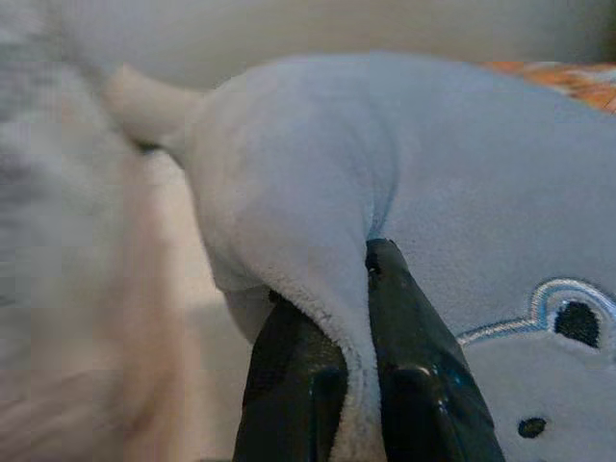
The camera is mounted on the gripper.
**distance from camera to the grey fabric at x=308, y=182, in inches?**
Roughly 3.2 inches

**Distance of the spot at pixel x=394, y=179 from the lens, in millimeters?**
Roughly 110 millimeters

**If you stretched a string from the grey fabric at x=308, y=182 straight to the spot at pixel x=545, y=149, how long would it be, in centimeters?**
Roughly 8.3 centimeters

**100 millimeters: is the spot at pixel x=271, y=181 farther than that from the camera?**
No

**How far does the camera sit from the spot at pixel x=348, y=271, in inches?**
Roughly 2.7 inches

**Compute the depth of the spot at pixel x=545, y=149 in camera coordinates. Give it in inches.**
Roughly 4.7 inches

